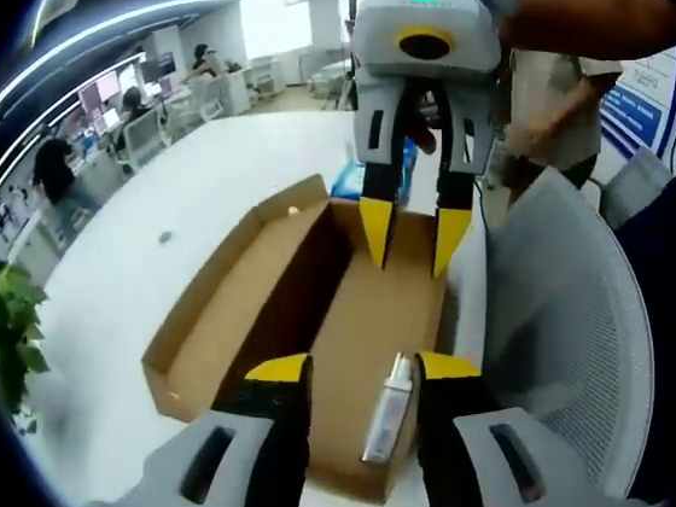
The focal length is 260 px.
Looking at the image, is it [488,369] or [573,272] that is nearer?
[573,272]

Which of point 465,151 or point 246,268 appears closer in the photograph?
point 465,151

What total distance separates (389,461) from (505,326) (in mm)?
212

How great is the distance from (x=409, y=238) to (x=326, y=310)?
13.9cm

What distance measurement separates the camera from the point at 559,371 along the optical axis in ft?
0.512

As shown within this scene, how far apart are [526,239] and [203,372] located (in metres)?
0.415

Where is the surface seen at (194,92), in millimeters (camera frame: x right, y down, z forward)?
(-1791, -1884, 2256)

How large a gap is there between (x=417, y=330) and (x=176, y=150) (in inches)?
41.97

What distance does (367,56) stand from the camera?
10.1cm

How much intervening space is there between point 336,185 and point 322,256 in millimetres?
164

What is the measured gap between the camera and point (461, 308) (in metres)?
0.292

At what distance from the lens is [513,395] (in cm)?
19.7

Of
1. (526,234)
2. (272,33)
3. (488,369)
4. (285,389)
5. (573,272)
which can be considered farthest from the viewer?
(272,33)

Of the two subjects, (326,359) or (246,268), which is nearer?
(326,359)

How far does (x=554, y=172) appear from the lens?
24.1cm

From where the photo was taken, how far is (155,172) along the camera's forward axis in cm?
72.5

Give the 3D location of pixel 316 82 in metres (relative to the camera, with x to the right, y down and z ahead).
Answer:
(-0.261, -1.739, 2.188)

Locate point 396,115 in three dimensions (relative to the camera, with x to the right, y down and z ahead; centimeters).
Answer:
(3.4, -8.4, 13.6)

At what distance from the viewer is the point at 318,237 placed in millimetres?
306

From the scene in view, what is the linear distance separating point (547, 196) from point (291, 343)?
37.6 centimetres

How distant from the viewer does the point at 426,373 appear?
8.5 cm

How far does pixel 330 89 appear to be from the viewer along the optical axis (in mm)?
2208

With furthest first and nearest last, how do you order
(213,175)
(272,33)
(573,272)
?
(272,33) → (213,175) → (573,272)
